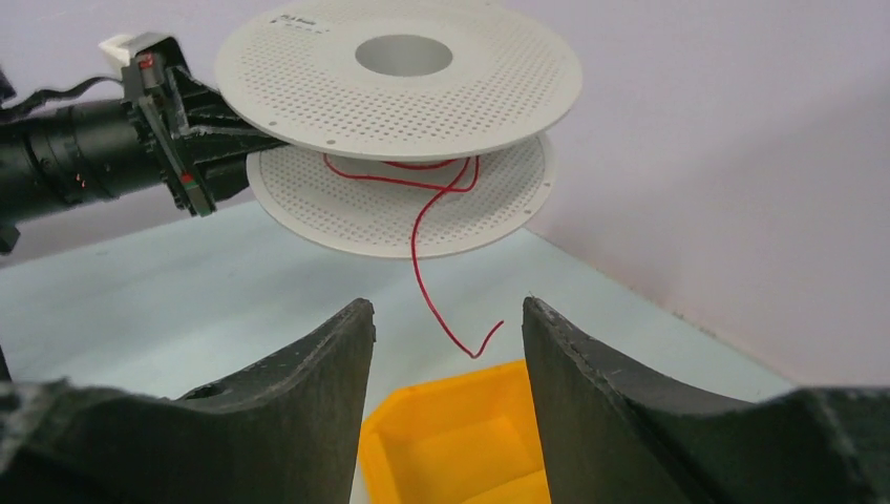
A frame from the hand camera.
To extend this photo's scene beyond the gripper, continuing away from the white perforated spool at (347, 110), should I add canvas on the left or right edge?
right
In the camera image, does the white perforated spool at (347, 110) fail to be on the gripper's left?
no
